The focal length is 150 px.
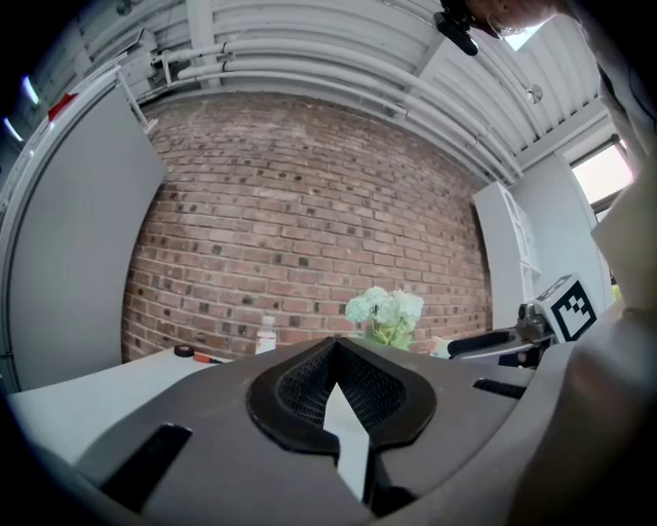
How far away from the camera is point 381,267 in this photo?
27.36 inches

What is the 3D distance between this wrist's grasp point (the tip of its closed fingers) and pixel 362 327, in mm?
563

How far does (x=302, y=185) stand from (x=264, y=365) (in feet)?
2.50

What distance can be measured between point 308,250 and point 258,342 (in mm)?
389

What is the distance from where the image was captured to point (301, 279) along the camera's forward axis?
0.60m

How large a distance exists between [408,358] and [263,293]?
0.57 meters

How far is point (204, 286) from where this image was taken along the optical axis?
1.645 ft

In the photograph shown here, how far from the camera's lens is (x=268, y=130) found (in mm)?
727

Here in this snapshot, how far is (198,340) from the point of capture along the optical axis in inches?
17.60

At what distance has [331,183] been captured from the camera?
0.73 m

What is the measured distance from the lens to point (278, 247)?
0.60m

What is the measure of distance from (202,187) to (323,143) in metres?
0.70

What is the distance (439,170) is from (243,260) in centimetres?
154.9

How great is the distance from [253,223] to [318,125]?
31.61 inches

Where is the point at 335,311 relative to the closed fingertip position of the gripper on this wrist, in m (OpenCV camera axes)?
(0.008, 0.146, 0.493)

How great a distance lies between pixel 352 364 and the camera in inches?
3.25

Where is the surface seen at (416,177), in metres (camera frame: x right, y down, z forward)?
(0.586, -0.586, 0.916)

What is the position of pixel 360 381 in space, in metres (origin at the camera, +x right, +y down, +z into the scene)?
(0.017, 0.067, 0.074)

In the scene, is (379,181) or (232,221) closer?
(232,221)

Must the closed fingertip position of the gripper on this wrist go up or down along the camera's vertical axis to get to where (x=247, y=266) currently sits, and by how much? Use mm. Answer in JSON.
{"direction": "up", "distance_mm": 36}

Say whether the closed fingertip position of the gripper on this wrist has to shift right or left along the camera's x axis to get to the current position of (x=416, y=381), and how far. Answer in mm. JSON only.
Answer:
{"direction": "right", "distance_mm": 25}

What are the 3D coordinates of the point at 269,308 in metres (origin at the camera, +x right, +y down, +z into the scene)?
(-0.231, 0.175, 0.546)

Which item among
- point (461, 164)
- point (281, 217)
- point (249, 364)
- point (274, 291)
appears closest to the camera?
point (249, 364)

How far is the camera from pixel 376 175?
821 millimetres

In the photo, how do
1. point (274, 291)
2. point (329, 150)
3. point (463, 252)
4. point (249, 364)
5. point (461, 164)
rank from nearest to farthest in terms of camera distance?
point (249, 364), point (274, 291), point (329, 150), point (463, 252), point (461, 164)

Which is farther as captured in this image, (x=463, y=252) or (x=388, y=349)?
(x=463, y=252)
